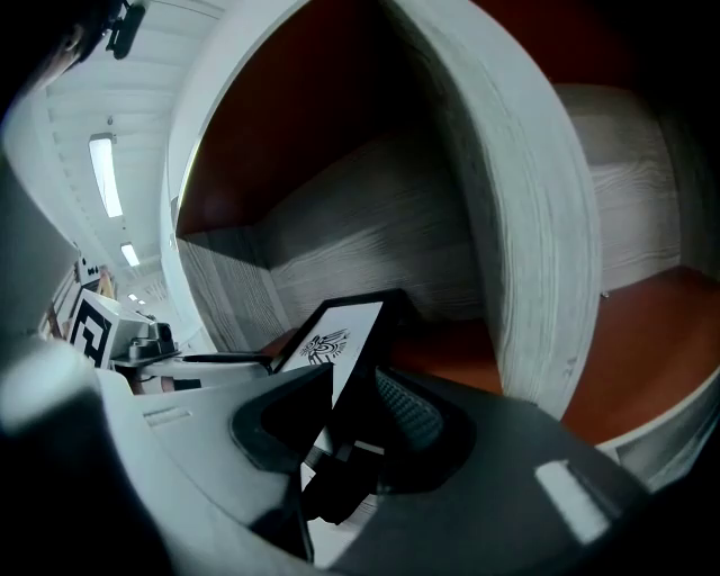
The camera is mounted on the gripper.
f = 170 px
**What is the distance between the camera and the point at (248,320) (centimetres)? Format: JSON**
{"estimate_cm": 23.2}

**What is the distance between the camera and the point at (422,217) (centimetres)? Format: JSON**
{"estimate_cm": 14.6}

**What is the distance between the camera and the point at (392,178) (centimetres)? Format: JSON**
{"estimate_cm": 14.6}

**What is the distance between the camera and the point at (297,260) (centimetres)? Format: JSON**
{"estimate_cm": 23.6}

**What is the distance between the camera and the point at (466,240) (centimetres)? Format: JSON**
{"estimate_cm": 13.4}

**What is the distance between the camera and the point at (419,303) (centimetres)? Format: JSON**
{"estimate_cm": 17.2}

